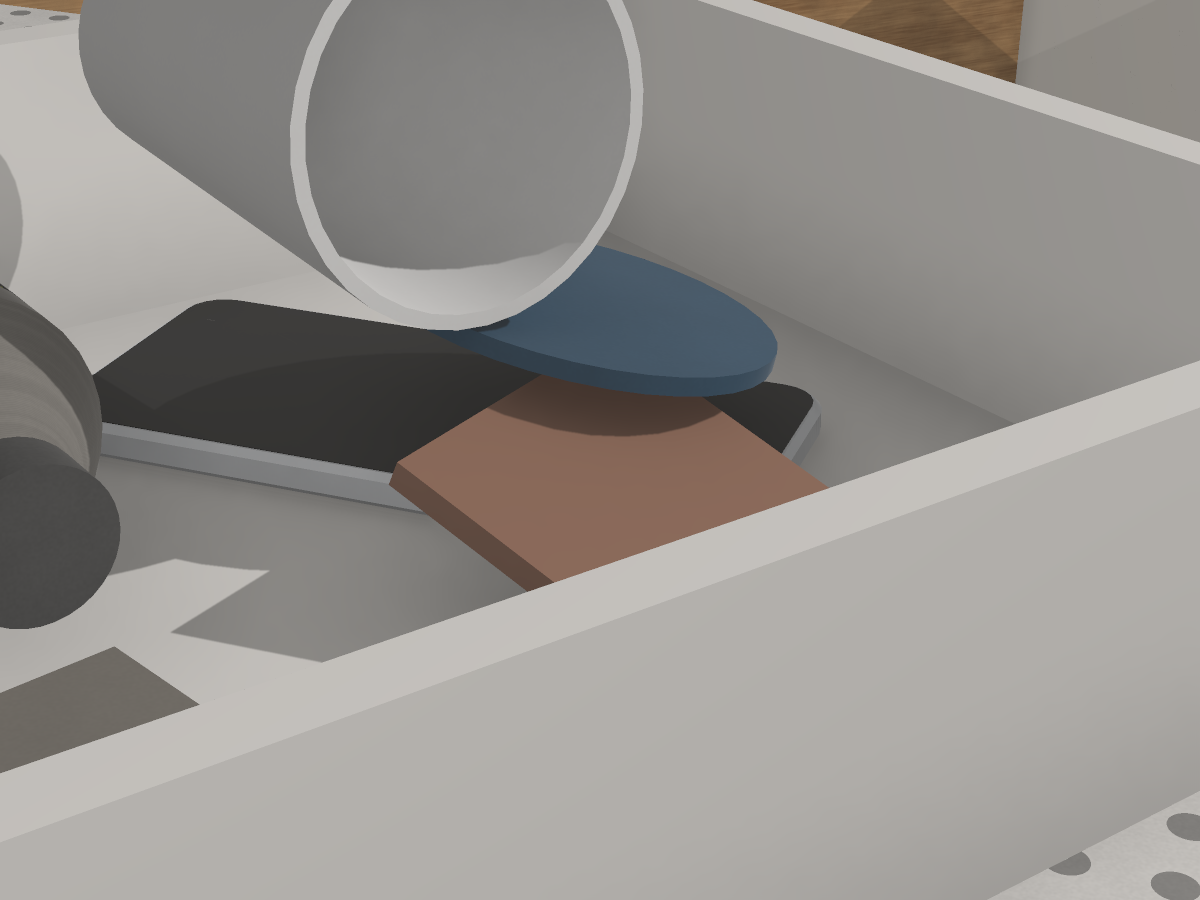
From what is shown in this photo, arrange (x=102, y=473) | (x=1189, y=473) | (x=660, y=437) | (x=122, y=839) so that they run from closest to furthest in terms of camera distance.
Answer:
(x=122, y=839), (x=1189, y=473), (x=660, y=437), (x=102, y=473)

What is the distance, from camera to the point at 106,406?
0.467 metres

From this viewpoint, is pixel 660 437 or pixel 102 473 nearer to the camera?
pixel 660 437

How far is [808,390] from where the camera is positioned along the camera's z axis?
1.644ft

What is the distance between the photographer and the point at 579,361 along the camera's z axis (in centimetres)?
40.8

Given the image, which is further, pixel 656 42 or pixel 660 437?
pixel 656 42

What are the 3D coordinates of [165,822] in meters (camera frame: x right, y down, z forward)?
(-0.047, 0.040, 0.231)

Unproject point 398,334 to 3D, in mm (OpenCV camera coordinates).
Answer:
(-47, -27, 506)

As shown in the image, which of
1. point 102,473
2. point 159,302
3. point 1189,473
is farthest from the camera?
point 159,302

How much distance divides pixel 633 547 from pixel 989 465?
0.343ft

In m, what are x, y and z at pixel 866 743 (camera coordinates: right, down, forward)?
(0.037, 0.041, 0.301)

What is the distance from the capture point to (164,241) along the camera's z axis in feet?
1.755

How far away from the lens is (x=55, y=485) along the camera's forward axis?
35.8 centimetres

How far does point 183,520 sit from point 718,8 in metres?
0.194

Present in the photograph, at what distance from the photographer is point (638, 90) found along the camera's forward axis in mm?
415

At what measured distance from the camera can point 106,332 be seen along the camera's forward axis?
0.525 metres

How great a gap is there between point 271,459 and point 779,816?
18.5cm

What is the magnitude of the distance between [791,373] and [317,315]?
11.4 centimetres

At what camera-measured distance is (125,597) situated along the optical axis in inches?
16.08

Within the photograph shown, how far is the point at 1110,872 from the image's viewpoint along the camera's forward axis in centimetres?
34.1

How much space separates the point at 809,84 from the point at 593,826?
11.07 inches

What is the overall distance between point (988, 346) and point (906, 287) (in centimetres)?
2.8

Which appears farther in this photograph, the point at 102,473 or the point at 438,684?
the point at 102,473
